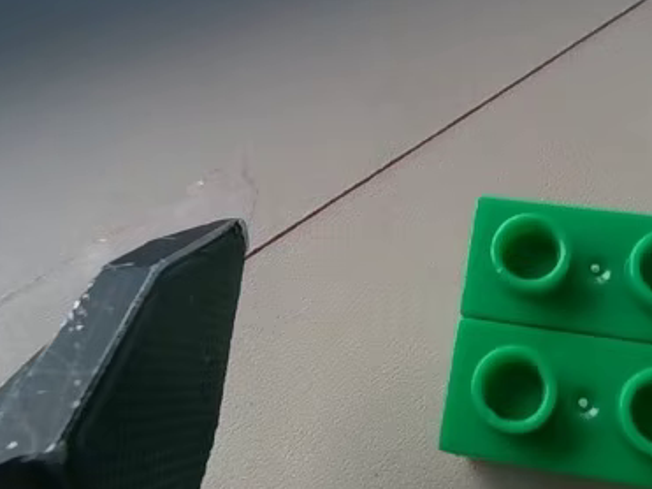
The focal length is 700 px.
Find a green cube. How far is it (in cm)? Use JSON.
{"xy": [587, 407], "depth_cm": 8.4}
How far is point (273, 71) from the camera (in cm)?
15.1
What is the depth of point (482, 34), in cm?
15.0
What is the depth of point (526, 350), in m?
0.086
